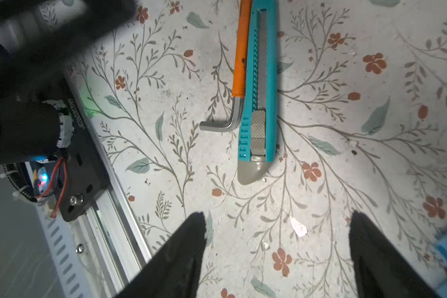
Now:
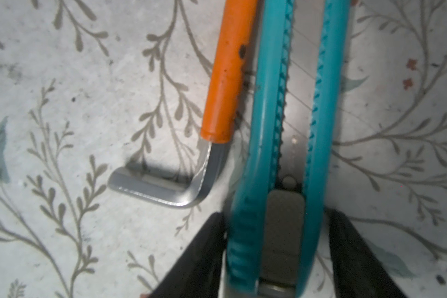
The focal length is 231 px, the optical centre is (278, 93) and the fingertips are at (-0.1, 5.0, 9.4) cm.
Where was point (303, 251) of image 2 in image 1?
[267, 135]
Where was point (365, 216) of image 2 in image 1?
[307, 124]
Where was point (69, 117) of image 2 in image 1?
[185, 106]
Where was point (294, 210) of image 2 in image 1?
[261, 117]
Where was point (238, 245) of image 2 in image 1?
[242, 140]
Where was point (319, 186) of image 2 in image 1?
[271, 105]
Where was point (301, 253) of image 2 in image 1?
[266, 136]
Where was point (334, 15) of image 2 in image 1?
[269, 40]
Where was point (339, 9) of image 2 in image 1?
[272, 38]
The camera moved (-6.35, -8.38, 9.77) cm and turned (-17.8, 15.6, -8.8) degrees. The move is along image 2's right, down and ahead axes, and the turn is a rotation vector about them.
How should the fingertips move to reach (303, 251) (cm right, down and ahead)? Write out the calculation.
Match in image 1: (267, 135)
Lens distortion: small
Corrected for the turn = (267, 135) rotated by (17.8, -15.6, 8.8) degrees = (200, 55)
Parallax in y = 55 - 251 = -196 px
Pixels from centre = 55 - 93 = -38 px
Depth = (focal length * move down - pixels from centre * move ahead) / parallax = (231 * (-8.38) - (-38) * 9.77) / (-196) = (-1935.78 - (-371.26)) / (-196) = -1564.52 / (-196) = 8.0 cm
Right of the camera ≈ 0.9 cm
Down from the camera ≈ 5.1 cm
From the fingertips = (right, down, depth) - fingertips = (0.9, 5.1, 8.0) - (-0.1, 5.0, 9.4) = (1.0, 0.1, -1.4) cm
If I closed now, would that point be between the fingertips? yes
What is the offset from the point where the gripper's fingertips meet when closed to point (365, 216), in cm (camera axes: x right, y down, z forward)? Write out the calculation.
Match in image 1: (307, 124)
Lens distortion: small
Corrected for the turn = (307, 124) rotated by (17.8, -15.6, 8.8) degrees = (244, 51)
Parallax in y = 51 - 216 = -165 px
Pixels from centre = 51 - 93 = -42 px
Depth = (focal length * move down - pixels from centre * move ahead) / parallax = (231 * (-8.38) - (-42) * 9.77) / (-165) = (-1935.78 - (-410.34)) / (-165) = -1525.44 / (-165) = 9.2 cm
Right of the camera ≈ 3.5 cm
Down from the camera ≈ 4.6 cm
From the fingertips = (right, down, depth) - fingertips = (3.5, 4.6, 9.2) - (-0.1, 5.0, 9.4) = (3.6, -0.4, -0.2) cm
If I closed now, would that point be between the fingertips? maybe
